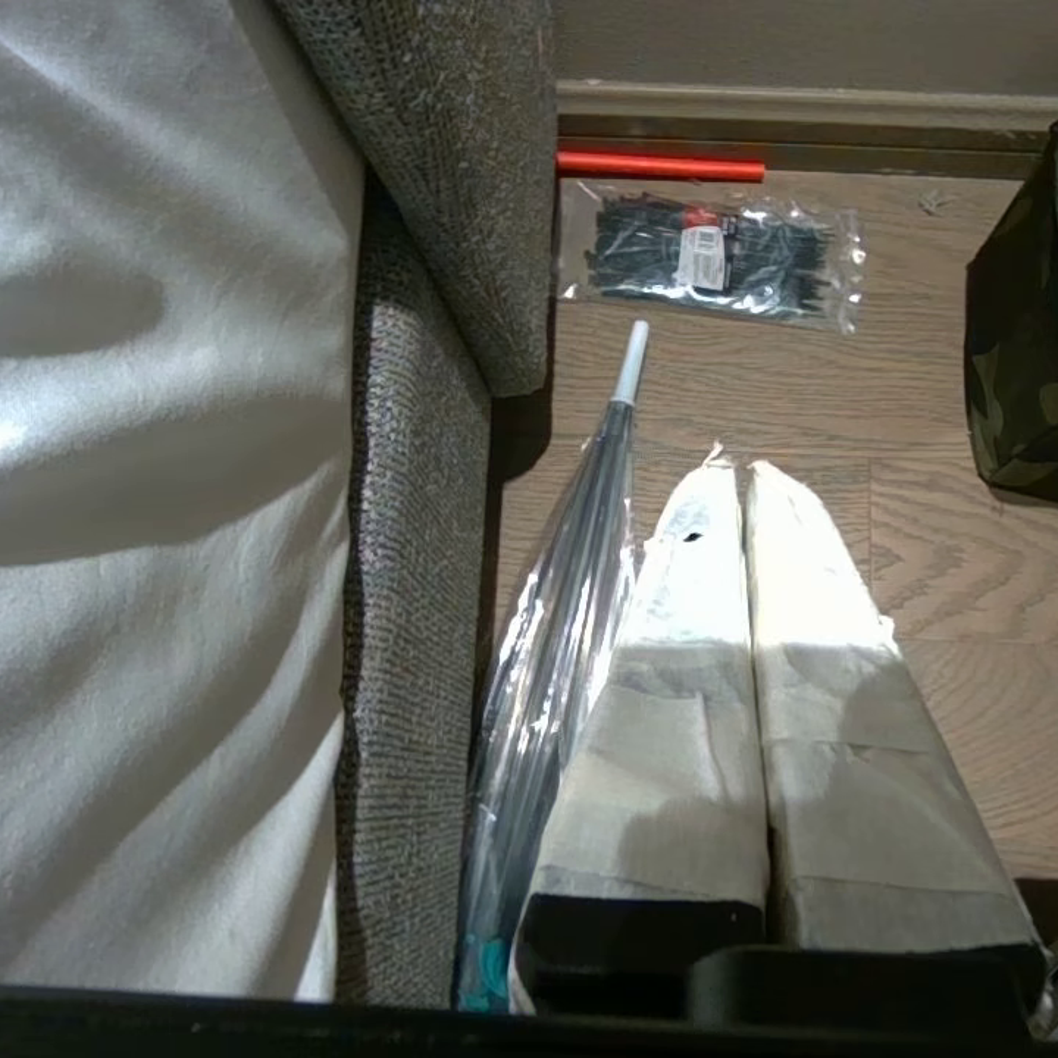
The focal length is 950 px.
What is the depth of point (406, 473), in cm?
39.6
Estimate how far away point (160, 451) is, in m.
0.217
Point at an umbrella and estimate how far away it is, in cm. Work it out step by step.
Position in the image: (565, 619)
Opposite edges: (455, 992), (647, 327)
Span in pixels = √((647 − 455)² + (992 − 327)²) = 692 px
Real span ≈ 46.8 cm
Depth = focal length × real span ÷ span in pixels = 950 × 46.8 ÷ 692 = 64.2 cm
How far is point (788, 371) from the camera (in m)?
0.724
